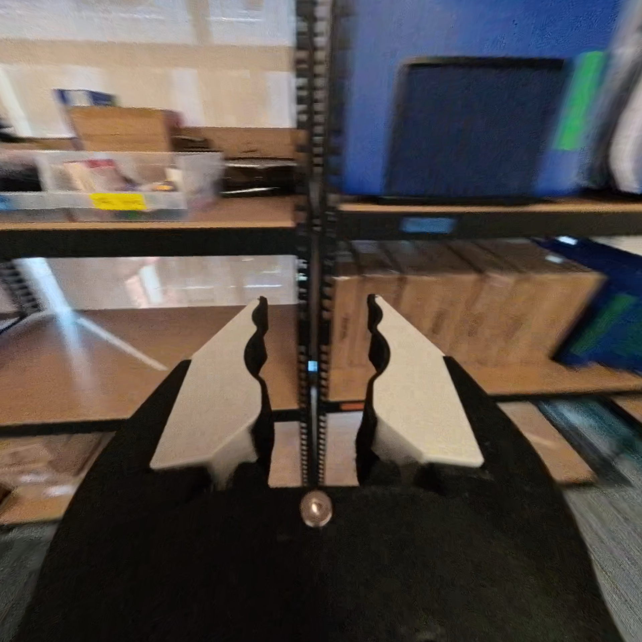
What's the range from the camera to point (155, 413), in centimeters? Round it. 7
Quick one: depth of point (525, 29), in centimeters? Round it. 40
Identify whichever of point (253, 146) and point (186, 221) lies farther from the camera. point (253, 146)
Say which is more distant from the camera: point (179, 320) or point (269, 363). point (179, 320)
